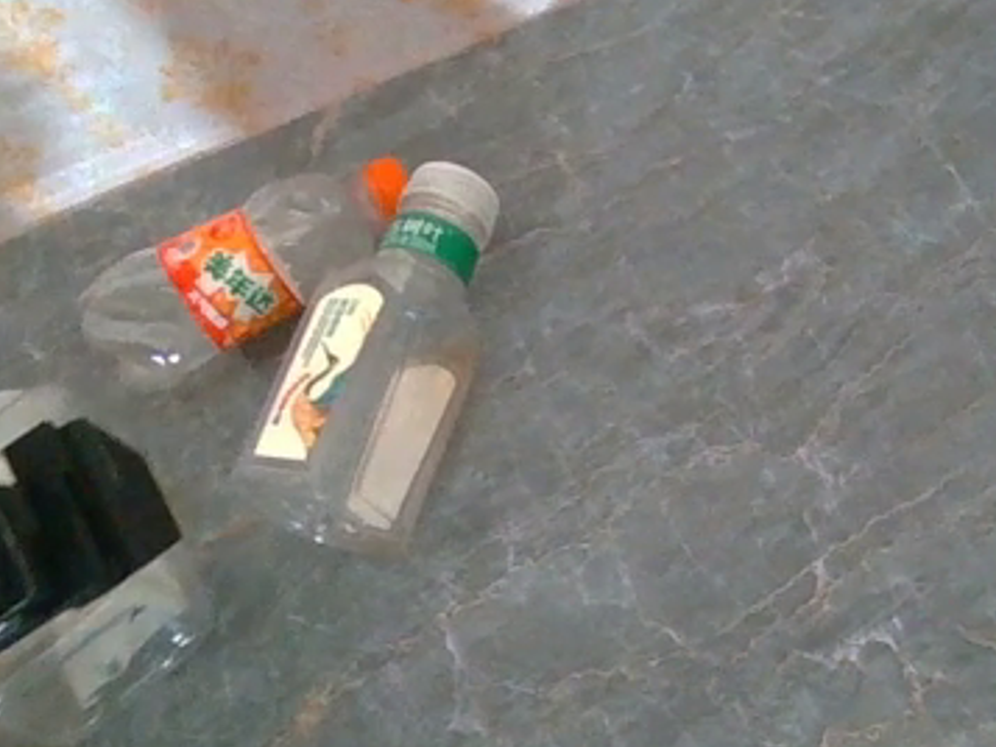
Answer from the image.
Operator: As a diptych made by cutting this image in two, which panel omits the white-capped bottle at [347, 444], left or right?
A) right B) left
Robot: A)
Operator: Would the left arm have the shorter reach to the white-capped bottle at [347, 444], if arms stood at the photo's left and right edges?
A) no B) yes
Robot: B)
